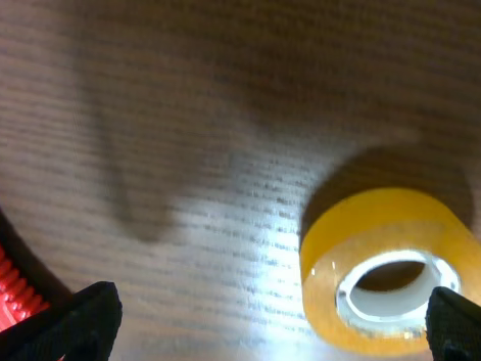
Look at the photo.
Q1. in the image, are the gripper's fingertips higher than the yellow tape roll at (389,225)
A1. no

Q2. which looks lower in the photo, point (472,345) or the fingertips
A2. point (472,345)

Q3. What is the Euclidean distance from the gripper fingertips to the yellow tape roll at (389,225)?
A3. 40 millimetres

